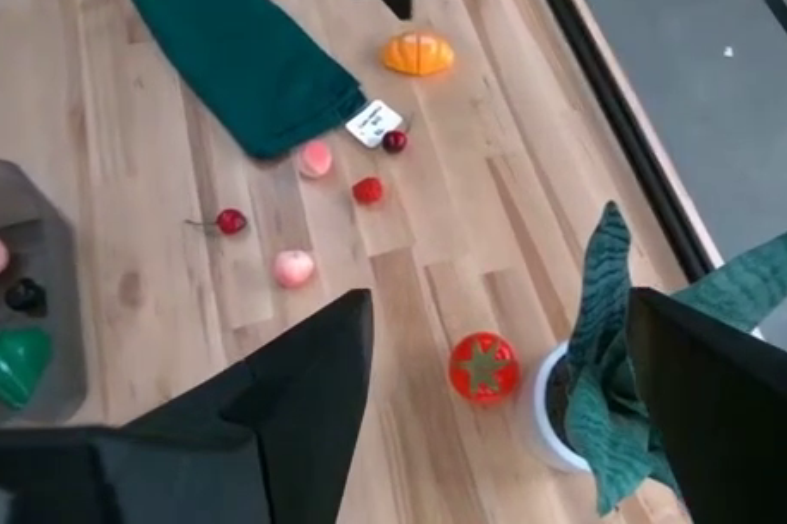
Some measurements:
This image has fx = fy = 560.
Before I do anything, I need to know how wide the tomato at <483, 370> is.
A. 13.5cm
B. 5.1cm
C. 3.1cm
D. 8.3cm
B.
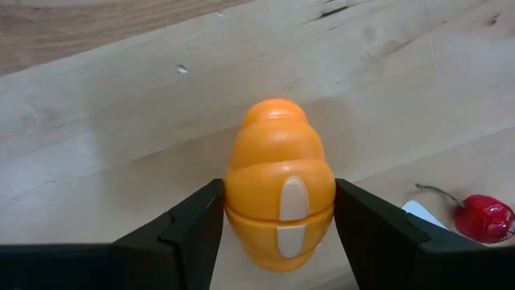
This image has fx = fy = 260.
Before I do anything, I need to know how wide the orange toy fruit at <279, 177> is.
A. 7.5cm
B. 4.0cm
B.
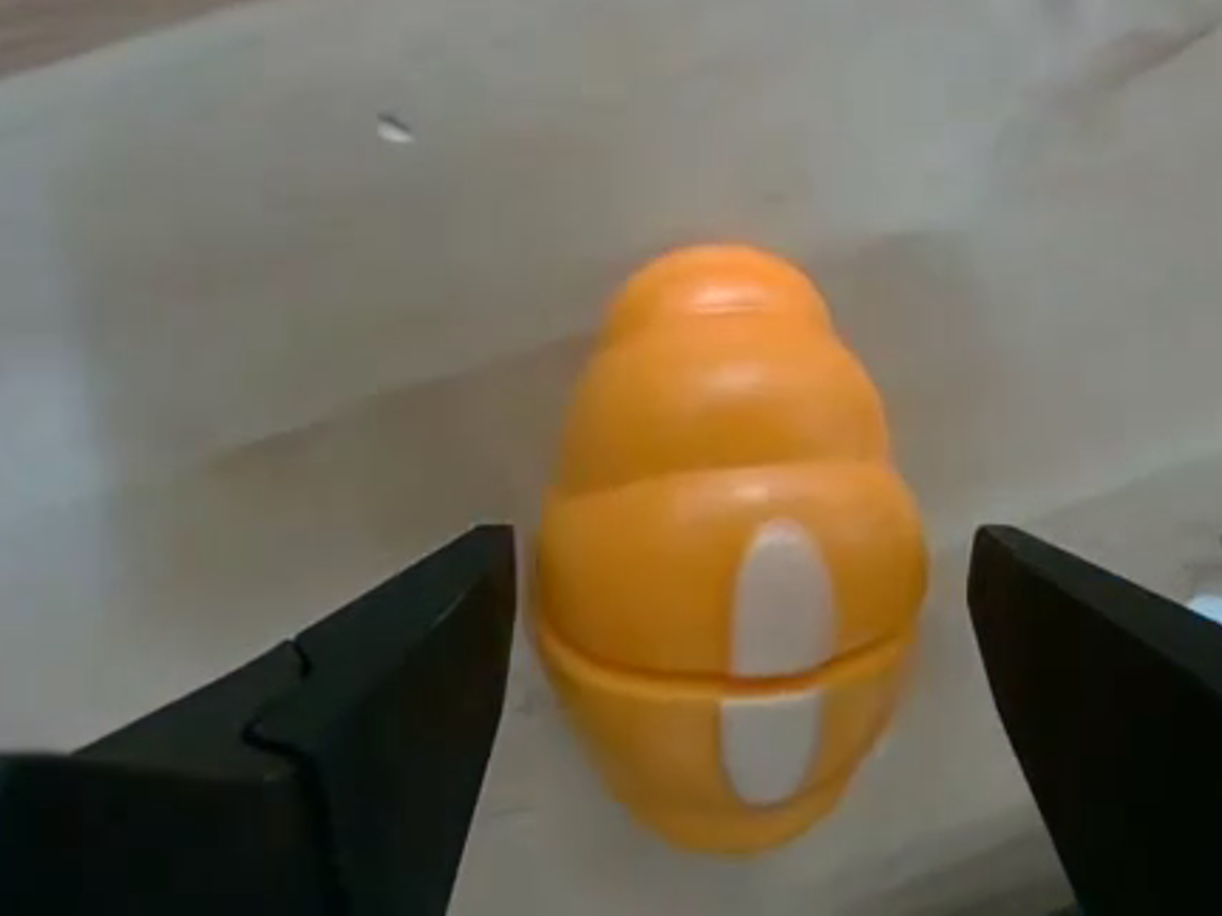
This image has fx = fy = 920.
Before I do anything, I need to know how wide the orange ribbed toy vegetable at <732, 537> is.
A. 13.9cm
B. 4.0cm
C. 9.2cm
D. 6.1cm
B.
